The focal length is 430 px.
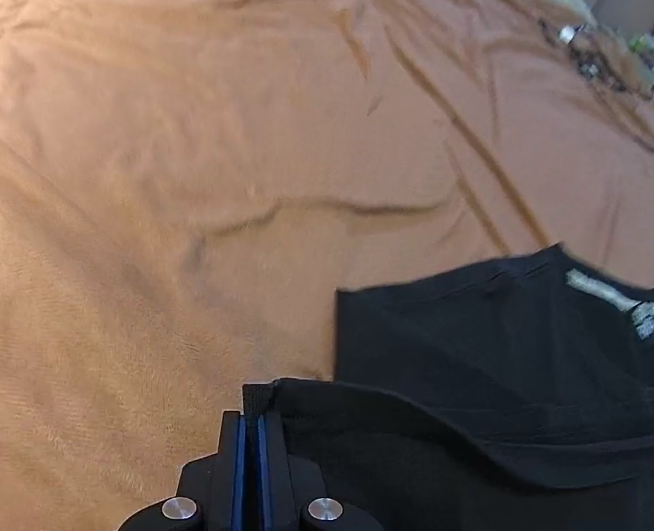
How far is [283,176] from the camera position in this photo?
0.783 feet

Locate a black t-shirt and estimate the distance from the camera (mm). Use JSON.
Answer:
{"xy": [488, 345], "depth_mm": 209}

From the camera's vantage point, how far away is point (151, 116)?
9.44 inches

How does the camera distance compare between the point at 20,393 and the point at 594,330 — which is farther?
the point at 594,330

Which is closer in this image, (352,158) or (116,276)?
(116,276)

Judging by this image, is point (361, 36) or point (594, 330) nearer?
point (594, 330)

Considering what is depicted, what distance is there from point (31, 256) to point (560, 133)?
475 millimetres

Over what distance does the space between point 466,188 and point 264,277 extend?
16.7 cm

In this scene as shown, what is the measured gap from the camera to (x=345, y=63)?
1.106ft

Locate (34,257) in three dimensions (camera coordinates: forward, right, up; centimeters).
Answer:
(16.7, -13.7, 0.7)

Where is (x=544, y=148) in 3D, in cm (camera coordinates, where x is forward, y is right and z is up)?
(35.9, 20.9, 11.2)

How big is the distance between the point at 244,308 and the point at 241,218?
2.03 inches

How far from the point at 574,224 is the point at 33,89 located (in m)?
0.42

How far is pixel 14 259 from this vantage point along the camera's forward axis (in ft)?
0.54

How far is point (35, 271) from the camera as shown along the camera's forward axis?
0.16m

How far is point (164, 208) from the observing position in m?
0.20

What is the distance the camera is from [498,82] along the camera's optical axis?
0.41m

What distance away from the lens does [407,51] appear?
1.245ft

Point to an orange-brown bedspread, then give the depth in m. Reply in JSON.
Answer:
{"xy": [77, 219], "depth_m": 0.184}
